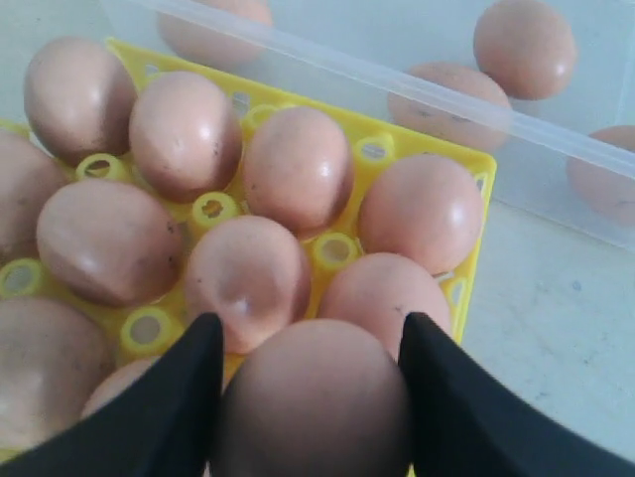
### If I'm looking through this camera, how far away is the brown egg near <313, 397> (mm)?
Roughly 89 millimetres from the viewpoint.

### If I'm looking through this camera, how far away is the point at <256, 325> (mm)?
Roughly 142 millimetres from the viewpoint.

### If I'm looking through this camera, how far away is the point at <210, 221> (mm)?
Roughly 170 millimetres from the viewpoint.

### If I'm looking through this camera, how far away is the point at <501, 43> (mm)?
Roughly 241 millimetres from the viewpoint.

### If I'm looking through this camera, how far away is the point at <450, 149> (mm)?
Roughly 191 millimetres from the viewpoint.

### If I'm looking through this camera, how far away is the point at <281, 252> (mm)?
Roughly 149 millimetres from the viewpoint.

